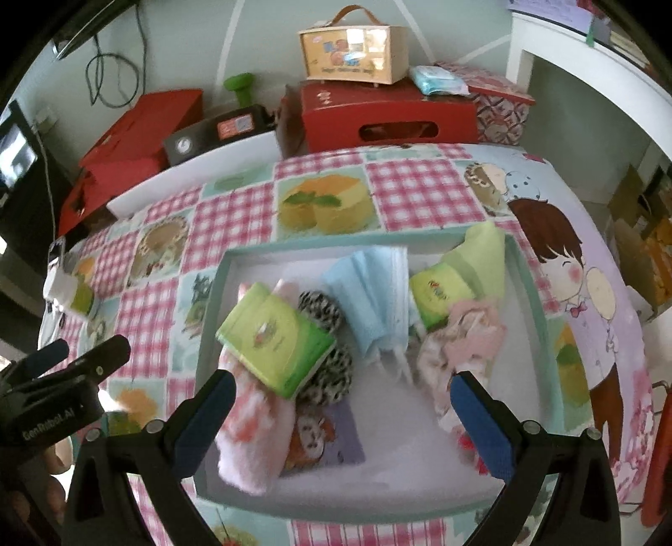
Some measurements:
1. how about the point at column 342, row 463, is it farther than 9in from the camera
No
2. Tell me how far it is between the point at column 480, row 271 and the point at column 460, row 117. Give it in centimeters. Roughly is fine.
37cm
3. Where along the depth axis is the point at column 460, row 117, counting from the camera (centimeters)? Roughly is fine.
36cm
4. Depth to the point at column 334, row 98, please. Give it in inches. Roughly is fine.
15in
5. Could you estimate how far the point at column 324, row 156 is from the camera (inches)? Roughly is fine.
13in
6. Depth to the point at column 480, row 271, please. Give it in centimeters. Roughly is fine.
21cm
